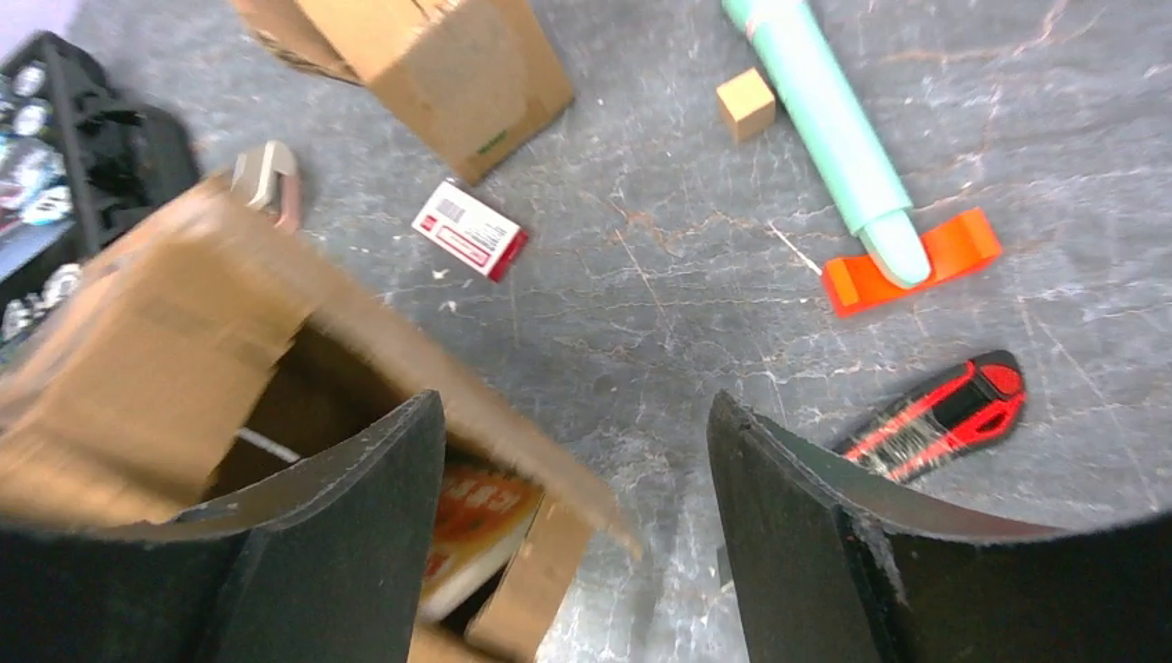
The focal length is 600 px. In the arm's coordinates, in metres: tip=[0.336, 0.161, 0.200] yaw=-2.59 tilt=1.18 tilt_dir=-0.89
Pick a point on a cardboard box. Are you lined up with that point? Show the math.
Cardboard box: at (217, 332)
Where the gripper would land if it went straight down: (679, 454)
Gap right in the picture ≈ -0.085 m
Gap up in the picture ≈ 0.016 m
Picture right, in the arm's axes = (cos(yaw), sin(yaw)) = (cos(-2.59), sin(-2.59)) = (-0.852, -0.524)
Picture up, in the arm's axes = (-sin(yaw), cos(yaw)) = (0.524, -0.852)
Move = gap right × picture right + gap up × picture up = -0.085 × (-0.852, -0.524) + 0.016 × (0.524, -0.852) = (0.081, 0.031) m
Goal = tip + move = (0.336, 0.161) + (0.081, 0.031) = (0.417, 0.192) m
Length of the move = √(0.081² + 0.031²) = 0.087 m
Lined up (within 0.02 m)? 0.087 ≥ 0.02, so no
